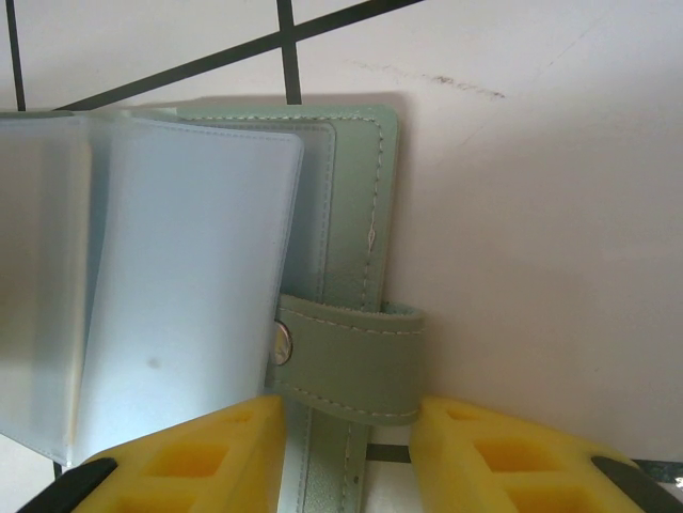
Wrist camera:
Point <451, 441> from point <51, 416>, distance in cm? Answer: about 11.6 cm
Measured from the camera, is point <391, 30> farther than point <451, 441>? Answer yes or no. Answer: yes
Please estimate how far point <391, 30> lies from point <27, 467>. In cm, please. Answer: about 17.7 cm
Which lies at the greater depth: point <337, 376> or point <27, 467>? Answer: point <27, 467>
Quick one: depth of point <454, 204> in cm? Answer: about 8.8 cm
Please report the distance between the lens and point <333, 228>. In cm, please. Answer: about 9.3 cm
Compute the norm of the vector from point <333, 228> to point <454, 204>. In cm, please. Answer: about 2.6 cm
What's the depth to point <51, 416> in cm? Answer: about 12.1 cm
